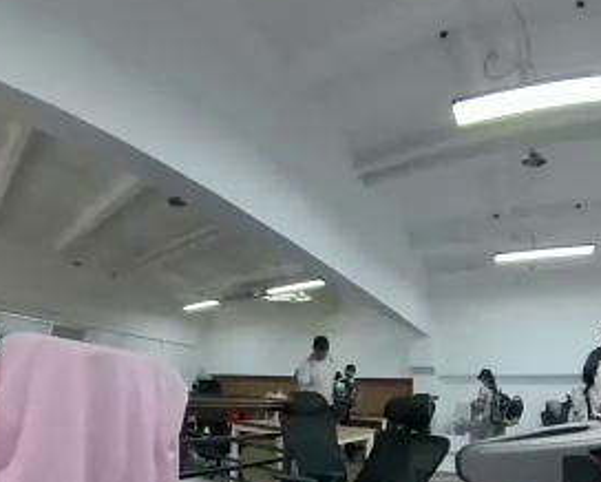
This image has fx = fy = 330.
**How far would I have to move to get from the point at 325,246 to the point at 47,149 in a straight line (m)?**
around 3.778 metres

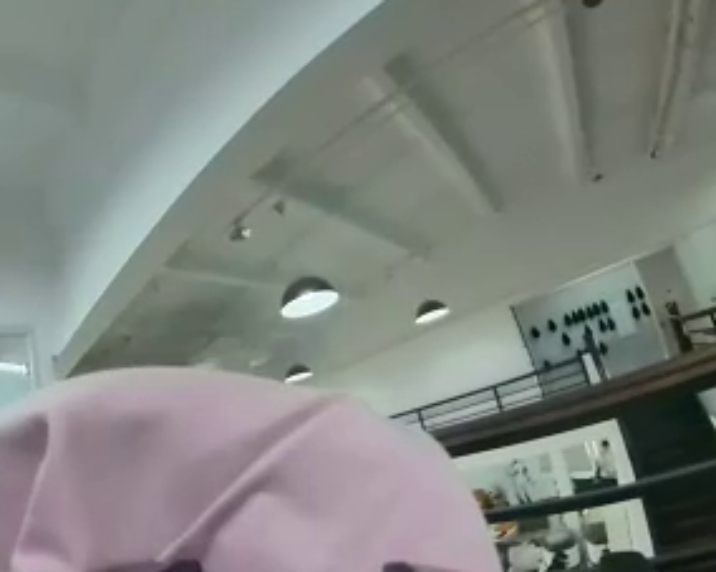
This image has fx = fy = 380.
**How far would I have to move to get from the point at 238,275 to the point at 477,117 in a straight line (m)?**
around 3.570 metres

